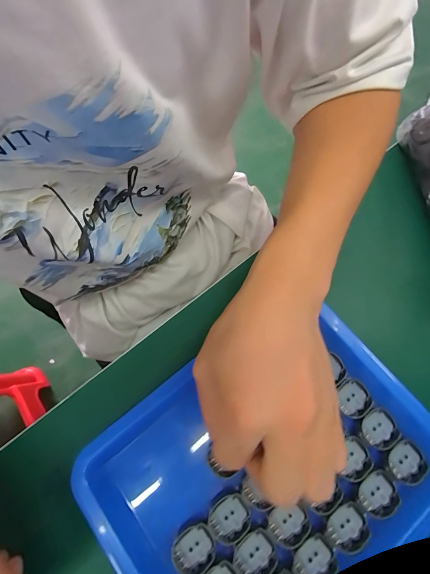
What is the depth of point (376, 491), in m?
0.202
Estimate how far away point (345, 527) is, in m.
0.196
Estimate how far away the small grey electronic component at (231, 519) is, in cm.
20.4
